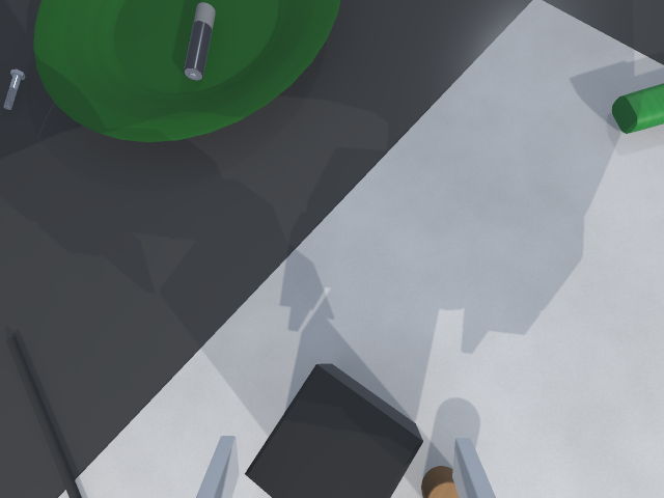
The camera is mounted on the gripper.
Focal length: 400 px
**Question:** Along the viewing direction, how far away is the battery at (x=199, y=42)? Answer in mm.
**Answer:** The battery at (x=199, y=42) sits about 221 millimetres away.

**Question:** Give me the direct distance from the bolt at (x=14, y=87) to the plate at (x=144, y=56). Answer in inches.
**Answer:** Best guess: 3.3 inches.

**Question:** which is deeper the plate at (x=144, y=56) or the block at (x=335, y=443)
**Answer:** Farther: the plate

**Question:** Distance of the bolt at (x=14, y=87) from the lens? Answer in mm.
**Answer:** Approximately 243 millimetres.

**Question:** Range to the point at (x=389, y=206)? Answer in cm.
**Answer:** I'd say 19.5 centimetres.

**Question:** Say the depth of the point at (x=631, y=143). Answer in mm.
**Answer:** 187 millimetres, roughly.

